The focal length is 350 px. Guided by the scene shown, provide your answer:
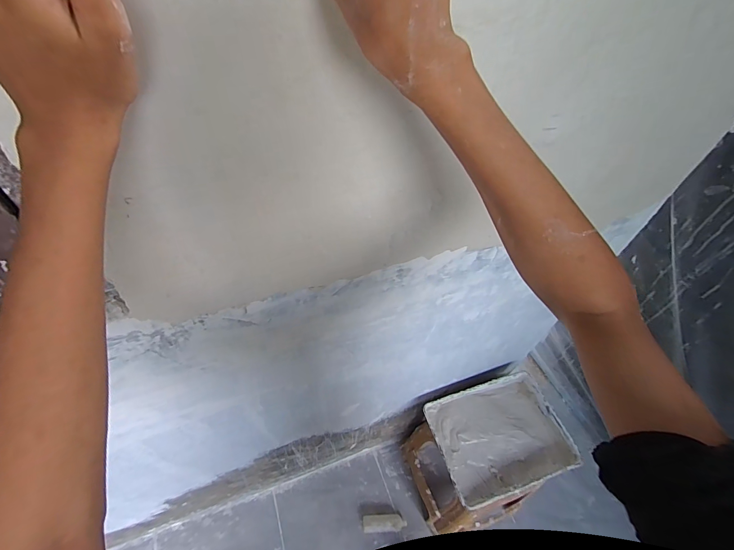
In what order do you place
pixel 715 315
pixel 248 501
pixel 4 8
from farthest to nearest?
pixel 248 501 > pixel 715 315 > pixel 4 8

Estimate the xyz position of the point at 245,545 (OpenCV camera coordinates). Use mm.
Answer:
(-400, 894, 1154)

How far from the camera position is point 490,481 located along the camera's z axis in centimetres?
89.9

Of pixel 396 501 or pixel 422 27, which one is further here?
pixel 396 501

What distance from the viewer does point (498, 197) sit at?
261mm

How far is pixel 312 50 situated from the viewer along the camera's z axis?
26.7 centimetres

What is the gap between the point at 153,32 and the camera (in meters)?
0.225

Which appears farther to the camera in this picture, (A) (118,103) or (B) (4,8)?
(A) (118,103)

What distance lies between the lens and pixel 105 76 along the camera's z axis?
0.629 feet

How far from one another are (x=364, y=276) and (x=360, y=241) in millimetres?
71

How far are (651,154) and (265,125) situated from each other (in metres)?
0.580

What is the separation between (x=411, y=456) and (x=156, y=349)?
1.060 m

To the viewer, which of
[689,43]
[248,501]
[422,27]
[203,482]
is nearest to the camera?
[422,27]

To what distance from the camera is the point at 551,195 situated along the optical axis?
0.252m

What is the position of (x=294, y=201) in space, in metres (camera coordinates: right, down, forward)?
(-0.076, -0.077, 0.369)

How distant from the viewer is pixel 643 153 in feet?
1.745

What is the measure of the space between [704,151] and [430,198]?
0.503 m

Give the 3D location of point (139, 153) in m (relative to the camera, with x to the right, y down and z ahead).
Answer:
(-0.180, -0.096, 0.276)

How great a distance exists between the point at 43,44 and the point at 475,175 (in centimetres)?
25.8

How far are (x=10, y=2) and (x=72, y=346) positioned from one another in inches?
6.63

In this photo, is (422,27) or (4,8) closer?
(4,8)

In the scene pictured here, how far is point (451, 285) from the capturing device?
23.79 inches

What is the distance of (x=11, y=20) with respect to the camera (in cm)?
15.9
